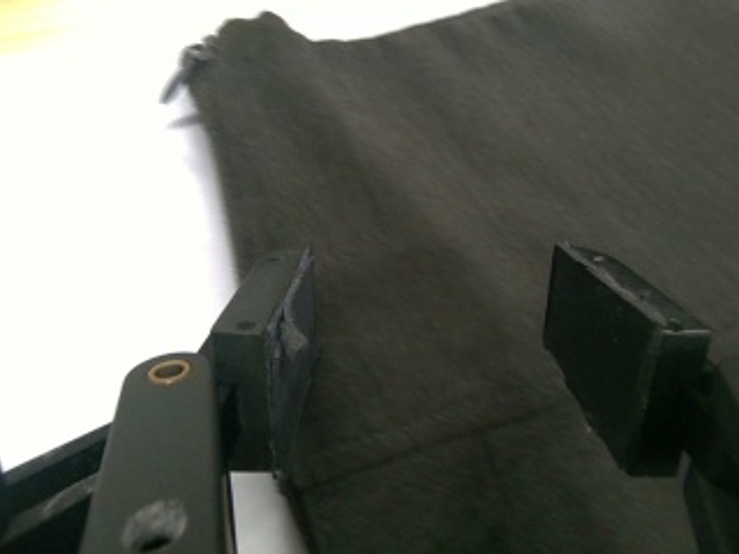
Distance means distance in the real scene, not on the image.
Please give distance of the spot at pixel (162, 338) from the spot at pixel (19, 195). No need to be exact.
About 0.06 meters

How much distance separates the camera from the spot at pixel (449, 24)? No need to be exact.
About 0.20 meters

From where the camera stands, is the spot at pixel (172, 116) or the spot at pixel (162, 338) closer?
The spot at pixel (162, 338)

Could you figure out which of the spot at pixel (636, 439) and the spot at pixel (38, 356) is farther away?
The spot at pixel (38, 356)

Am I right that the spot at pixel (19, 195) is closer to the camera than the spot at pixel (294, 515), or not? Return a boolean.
False

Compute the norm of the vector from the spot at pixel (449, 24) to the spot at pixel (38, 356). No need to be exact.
About 0.19 meters

